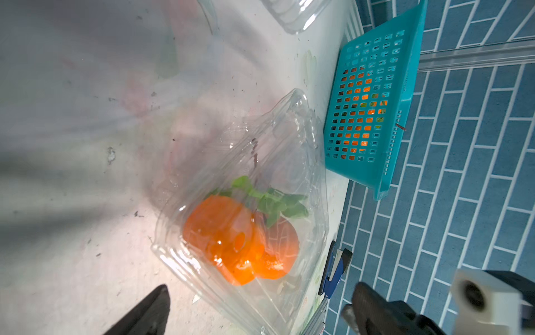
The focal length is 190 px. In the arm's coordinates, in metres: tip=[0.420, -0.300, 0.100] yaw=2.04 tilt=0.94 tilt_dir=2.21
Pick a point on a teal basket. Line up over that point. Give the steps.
Teal basket: at (379, 58)
Spot straight below the gripper: (173, 227)
Gap right in the image ≈ 0.287 m
Gap up in the image ≈ 0.142 m
Image right, in the arm's axes = (cos(yaw), sin(yaw)) = (cos(2.04), sin(2.04)) = (-0.452, 0.892)
Image up, in the arm's axes = (-sin(yaw), cos(yaw)) = (-0.892, -0.452)
Move = gap right · image right + gap up · image up = 0.287 · (-0.452, 0.892) + 0.142 · (-0.892, -0.452) = (-0.256, 0.192) m
Goal = tip + move = (0.420, -0.300) + (-0.256, 0.192) = (0.164, -0.108) m
Distance to move = √((-0.256)² + 0.192²) = 0.320 m
Already lined up (within 0.02 m)? 0.320 ≥ 0.02, so no
